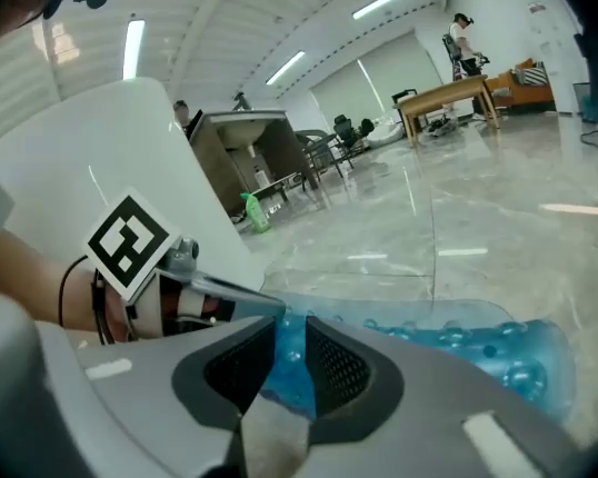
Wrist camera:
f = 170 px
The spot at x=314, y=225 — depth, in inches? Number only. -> 25.1
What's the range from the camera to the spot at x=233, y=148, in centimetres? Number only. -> 125.1
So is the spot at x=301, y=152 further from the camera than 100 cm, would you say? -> yes
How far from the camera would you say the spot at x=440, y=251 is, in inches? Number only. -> 9.2
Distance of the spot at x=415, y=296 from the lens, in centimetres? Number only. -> 19.4
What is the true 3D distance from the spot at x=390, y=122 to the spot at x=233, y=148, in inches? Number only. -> 172.4
